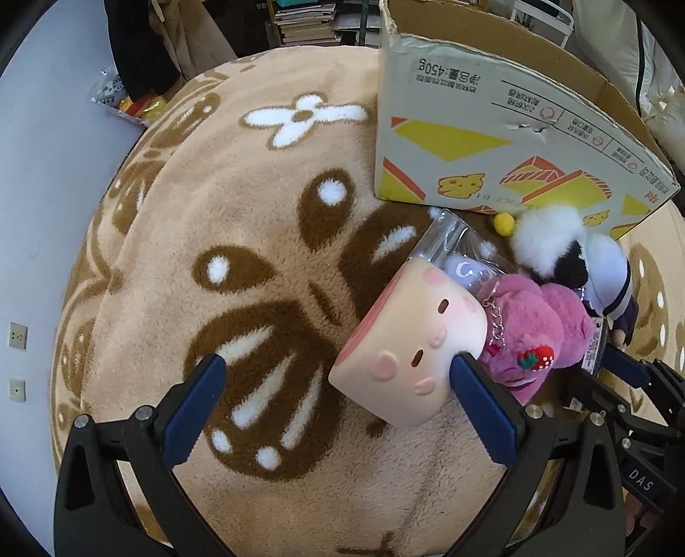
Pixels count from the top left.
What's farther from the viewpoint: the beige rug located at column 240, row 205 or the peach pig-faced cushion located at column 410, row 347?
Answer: beige rug
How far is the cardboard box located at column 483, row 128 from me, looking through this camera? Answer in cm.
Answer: 9.3
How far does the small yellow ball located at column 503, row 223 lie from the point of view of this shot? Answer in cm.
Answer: 14.9
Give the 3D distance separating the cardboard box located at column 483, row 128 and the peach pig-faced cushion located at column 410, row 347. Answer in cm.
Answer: 10.4
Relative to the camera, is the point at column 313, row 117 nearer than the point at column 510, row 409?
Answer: Nope
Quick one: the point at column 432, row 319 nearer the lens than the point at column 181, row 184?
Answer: Yep
